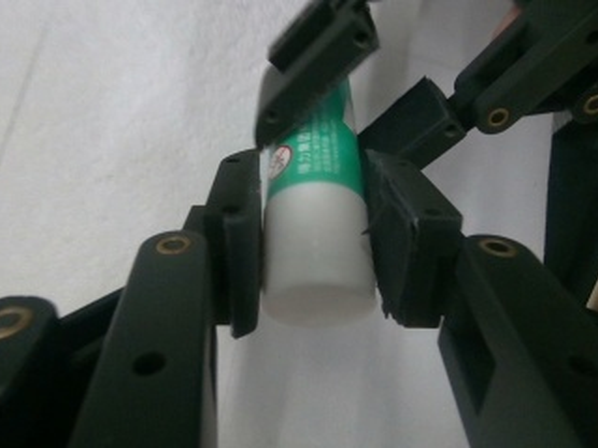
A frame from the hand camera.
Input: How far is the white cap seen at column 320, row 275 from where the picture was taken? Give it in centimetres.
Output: 8.6 centimetres
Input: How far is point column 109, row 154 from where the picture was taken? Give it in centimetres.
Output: 14.0 centimetres
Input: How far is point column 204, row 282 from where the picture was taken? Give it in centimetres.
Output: 6.8 centimetres
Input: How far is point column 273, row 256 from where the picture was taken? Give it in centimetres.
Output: 9.2 centimetres
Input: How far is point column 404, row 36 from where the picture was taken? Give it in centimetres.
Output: 16.7 centimetres
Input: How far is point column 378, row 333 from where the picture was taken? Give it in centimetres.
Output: 14.4 centimetres
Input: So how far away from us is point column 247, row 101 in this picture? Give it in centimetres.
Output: 15.1 centimetres
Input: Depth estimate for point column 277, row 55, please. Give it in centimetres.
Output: 9.8 centimetres
